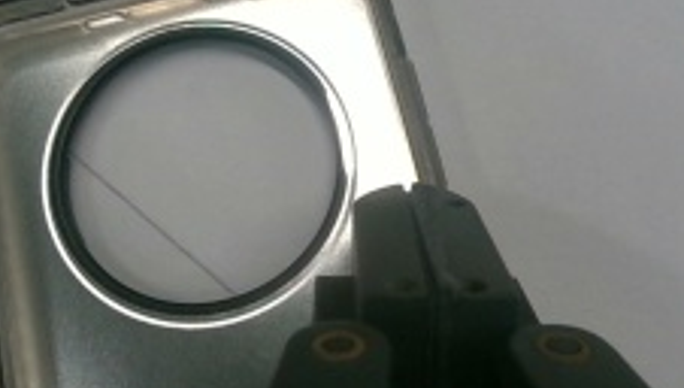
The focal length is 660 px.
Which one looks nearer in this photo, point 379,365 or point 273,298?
point 379,365

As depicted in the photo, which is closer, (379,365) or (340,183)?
(379,365)

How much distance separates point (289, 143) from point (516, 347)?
64 mm

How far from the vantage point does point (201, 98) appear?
12.6 centimetres

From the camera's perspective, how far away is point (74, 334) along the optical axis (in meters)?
0.12

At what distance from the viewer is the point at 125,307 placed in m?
0.12

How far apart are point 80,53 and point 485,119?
3.12 inches

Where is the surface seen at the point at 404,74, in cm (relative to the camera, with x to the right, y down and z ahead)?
(1.2, -2.2, 12.4)

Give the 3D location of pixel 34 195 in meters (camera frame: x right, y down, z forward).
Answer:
(-0.057, 0.000, 0.122)

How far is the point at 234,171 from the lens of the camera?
0.12m

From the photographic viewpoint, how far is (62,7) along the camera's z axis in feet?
0.43

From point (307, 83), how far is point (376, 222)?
0.04 meters

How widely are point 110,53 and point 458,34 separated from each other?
67 mm

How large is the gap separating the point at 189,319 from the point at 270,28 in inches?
2.24

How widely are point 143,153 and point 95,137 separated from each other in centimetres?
1.0

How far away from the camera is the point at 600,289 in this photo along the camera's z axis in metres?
0.11

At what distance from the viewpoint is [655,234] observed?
4.48 inches

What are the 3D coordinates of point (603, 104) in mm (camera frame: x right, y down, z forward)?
(48, -16, 120)

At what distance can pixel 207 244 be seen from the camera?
0.388 ft

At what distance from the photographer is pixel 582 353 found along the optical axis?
0.07 metres
